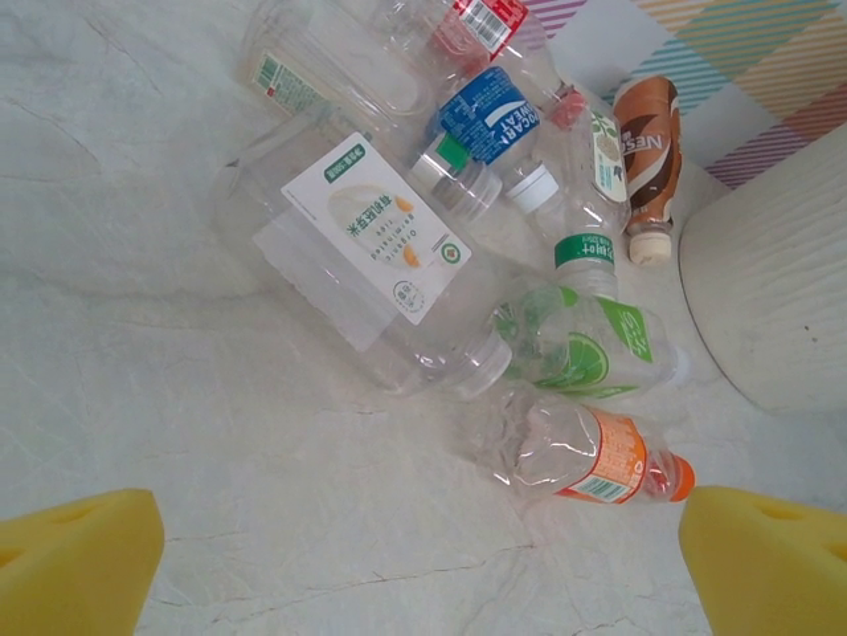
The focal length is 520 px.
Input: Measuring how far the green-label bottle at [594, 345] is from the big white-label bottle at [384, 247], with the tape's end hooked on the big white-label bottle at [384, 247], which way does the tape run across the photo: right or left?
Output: right
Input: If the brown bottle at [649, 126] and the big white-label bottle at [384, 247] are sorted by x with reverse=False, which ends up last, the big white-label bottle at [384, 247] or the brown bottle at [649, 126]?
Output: the brown bottle
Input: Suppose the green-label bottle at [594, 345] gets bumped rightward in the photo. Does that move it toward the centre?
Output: no
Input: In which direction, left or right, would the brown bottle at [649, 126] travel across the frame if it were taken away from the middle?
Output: right
